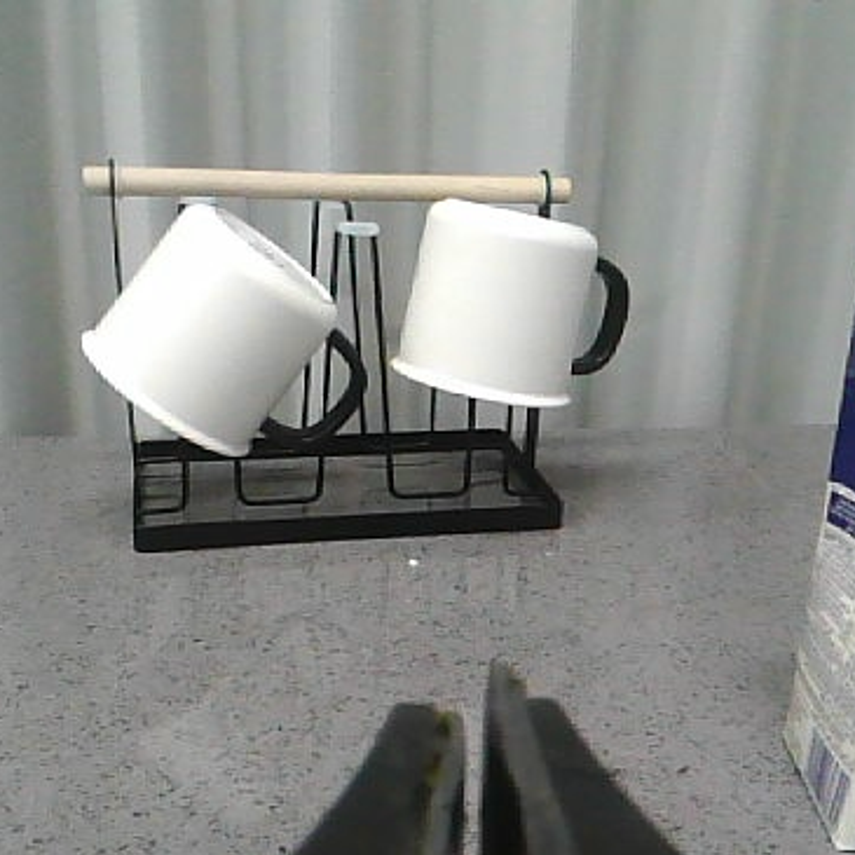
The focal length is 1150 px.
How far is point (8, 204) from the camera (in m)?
0.678
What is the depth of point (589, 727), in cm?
45.8
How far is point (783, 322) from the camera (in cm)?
81.4
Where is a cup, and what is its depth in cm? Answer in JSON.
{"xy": [500, 286], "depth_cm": 54.3}
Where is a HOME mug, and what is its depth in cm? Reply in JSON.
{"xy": [219, 322], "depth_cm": 51.6}
